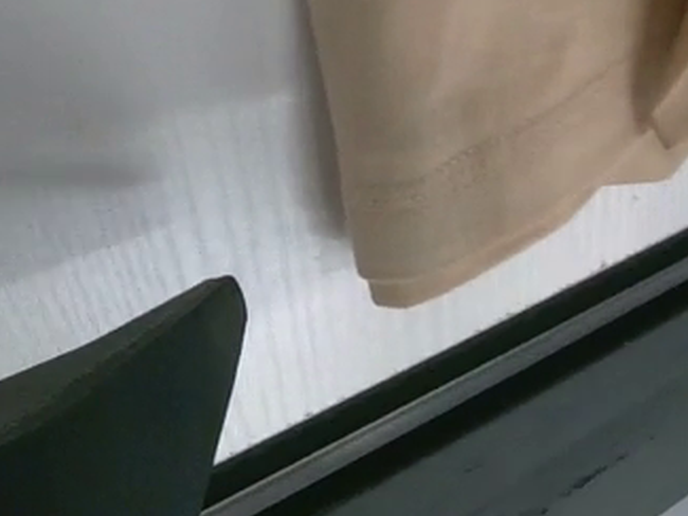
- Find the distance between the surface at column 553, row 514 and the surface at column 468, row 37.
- Approx. 20.9 centimeters.
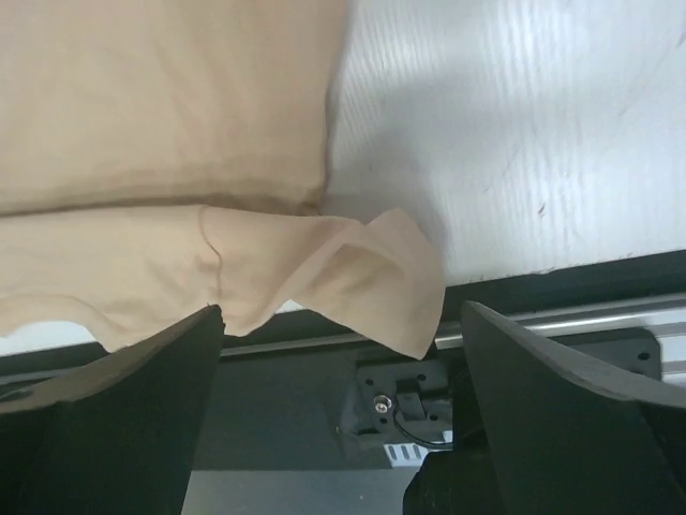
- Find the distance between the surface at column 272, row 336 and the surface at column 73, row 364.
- Approx. 22.5 centimeters.
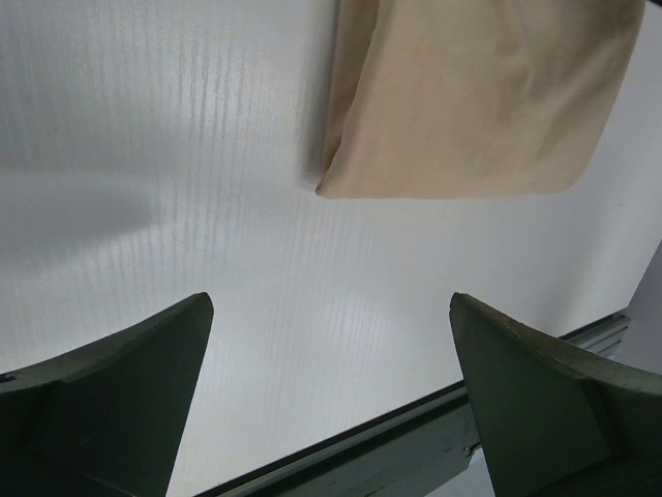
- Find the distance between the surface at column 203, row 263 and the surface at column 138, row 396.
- Approx. 10.2 centimeters.
